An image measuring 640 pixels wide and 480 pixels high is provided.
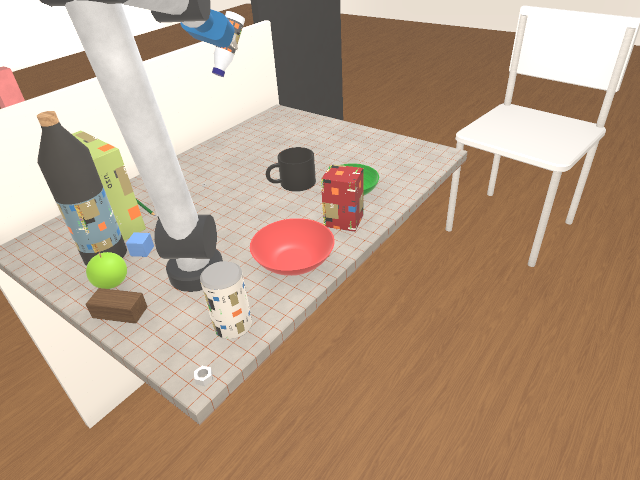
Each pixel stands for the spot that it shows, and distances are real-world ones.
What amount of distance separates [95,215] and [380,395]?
0.991 m

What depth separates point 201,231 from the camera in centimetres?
83.6

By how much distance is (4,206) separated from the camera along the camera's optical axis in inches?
40.59

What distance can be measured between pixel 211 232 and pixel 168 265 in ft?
0.363

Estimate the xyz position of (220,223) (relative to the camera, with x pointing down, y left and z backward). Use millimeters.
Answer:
(-37, 225, -1072)

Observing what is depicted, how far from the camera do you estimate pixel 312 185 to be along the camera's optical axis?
1.176 meters

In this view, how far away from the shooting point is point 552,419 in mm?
1378

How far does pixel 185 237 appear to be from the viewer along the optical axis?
0.838 metres

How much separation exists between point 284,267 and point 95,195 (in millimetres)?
381

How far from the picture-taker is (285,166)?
1130mm

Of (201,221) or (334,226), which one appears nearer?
(201,221)

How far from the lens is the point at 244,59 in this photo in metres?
1.443

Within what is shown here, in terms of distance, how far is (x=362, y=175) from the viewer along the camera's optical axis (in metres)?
0.996

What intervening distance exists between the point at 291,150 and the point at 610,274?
55.73 inches

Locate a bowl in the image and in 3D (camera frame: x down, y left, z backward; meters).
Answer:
[292,246], at (0.013, 0.057, -0.982)

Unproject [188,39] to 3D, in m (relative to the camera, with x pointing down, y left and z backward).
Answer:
(-2.137, 1.402, -5.055)

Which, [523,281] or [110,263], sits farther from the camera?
[523,281]

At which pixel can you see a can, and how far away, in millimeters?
(226, 299), 738 millimeters

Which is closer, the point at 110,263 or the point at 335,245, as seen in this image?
the point at 110,263
